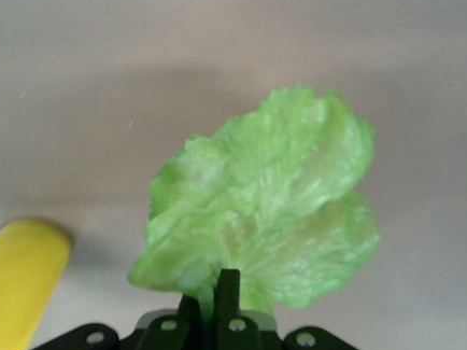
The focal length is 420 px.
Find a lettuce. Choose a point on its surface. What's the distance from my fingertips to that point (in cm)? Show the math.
Where the fingertips would meet: pixel (216, 294), depth ~ 16.4 cm
Lettuce: pixel (256, 199), depth ~ 15.3 cm
Ahead = object depth - fingertip depth = 15.3 - 16.4 = -1.1 cm
Right of the fingertips ~ 1.6 cm
Down from the fingertips ~ -3.9 cm
Straight-line distance = sqrt(ahead**2 + right**2 + down**2) = sqrt((-1.1)**2 + 1.6**2 + (-3.9)**2) = 4.4 cm
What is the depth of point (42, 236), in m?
0.26
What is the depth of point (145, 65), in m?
0.23
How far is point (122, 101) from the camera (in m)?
0.24
